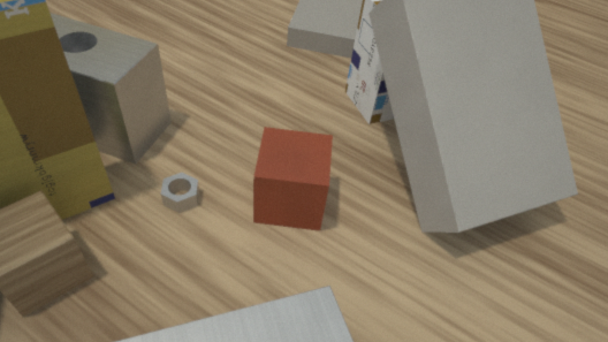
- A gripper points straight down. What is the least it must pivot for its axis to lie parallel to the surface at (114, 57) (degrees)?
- 90°.
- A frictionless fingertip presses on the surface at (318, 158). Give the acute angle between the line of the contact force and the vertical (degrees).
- 0°.
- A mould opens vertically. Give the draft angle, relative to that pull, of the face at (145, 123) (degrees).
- 0°.
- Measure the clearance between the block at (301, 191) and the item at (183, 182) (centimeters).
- 3.3 cm.
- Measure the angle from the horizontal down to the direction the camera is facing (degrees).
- 46°.
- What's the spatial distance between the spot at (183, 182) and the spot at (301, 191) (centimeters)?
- 7.4 cm.
